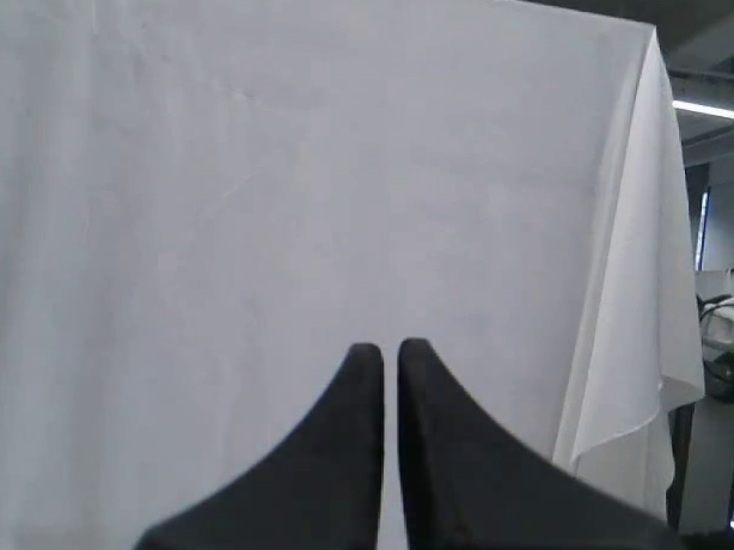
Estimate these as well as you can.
Prompt: Tell me the distance between the camera and point (x=135, y=226). Roughly is fine.
Response: Its depth is about 84 centimetres.

Prompt: Which one is closer up, point (x=116, y=23) or point (x=545, y=489)?
Response: Point (x=545, y=489) is nearer.

Prompt: Need depth of point (x=452, y=226) from the camera. Roughly is fine.
Response: 88 centimetres, roughly.

Prompt: Point (x=175, y=379) is less than 170 centimetres from camera, true?
Response: Yes

Prompt: Need depth of point (x=324, y=316) from the camera. Roughly is fine.
Response: Around 86 centimetres.

Prompt: distance from camera to point (x=637, y=101)? Roughly is fine.
Response: Depth: 88 centimetres.

Prompt: how far is point (x=135, y=226) from point (x=175, y=379) in real life
Roughly is fine.
Response: Approximately 22 centimetres.

